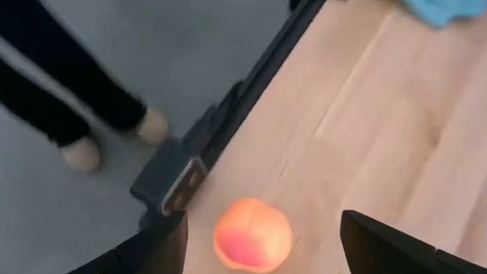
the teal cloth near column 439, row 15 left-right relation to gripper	right
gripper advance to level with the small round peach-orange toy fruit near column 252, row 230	7.0 centimeters
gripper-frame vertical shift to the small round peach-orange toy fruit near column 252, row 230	4.6 centimeters down
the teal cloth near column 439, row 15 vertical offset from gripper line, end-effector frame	9.3 centimeters up
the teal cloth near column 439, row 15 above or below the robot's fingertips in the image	above
